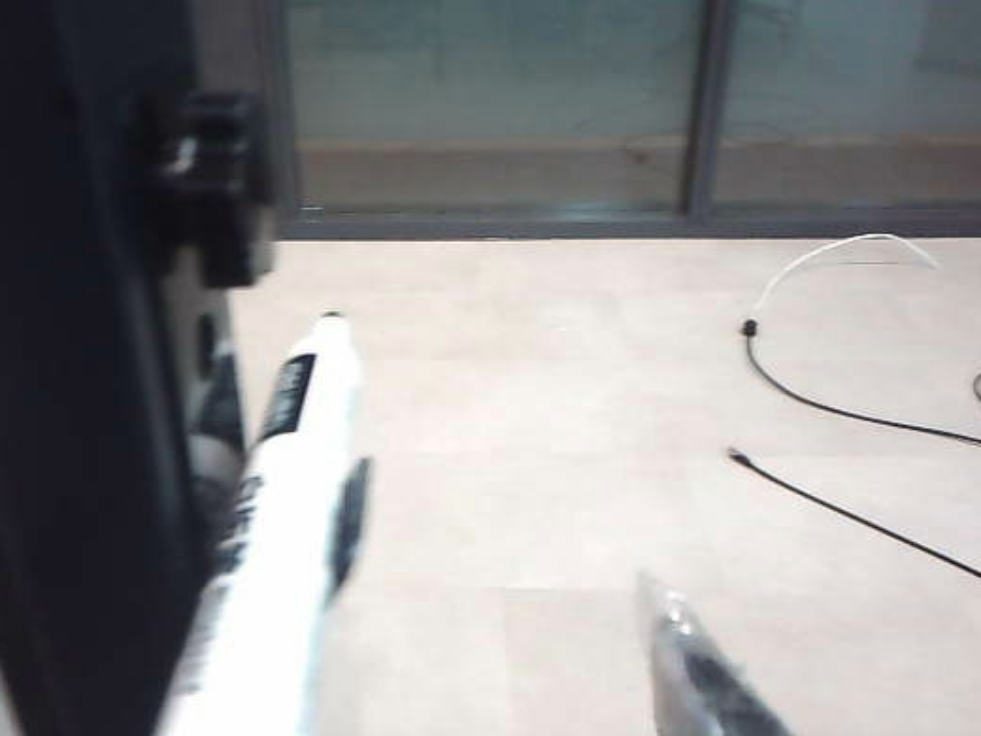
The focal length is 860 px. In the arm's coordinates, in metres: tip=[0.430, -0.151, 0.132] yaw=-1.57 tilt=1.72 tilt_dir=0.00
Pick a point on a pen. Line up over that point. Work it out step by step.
Pen: at (276, 546)
Going straight down, the gripper lands at: (317, 657)
Error right in the image ≈ -0.007 m
Error up in the image ≈ 0.016 m
Image right, in the arm's axes = (cos(yaw), sin(yaw)) = (cos(-1.57), sin(-1.57)) = (0.001, -1.000)
Image up, in the arm's axes = (-sin(yaw), cos(yaw)) = (1.000, 0.001)
Move = error right × image right + error up × image up = -0.007 × (0.001, -1.000) + 0.016 × (1.000, 0.001) = (0.016, 0.007) m
New position = tip + move = (0.430, -0.151) + (0.016, 0.007) = (0.446, -0.144) m
Length of the move = √(0.016² + 0.007²) = 0.017 m
Lined up to begin with (within 0.02 m)? 0.017 < 0.02, so yes
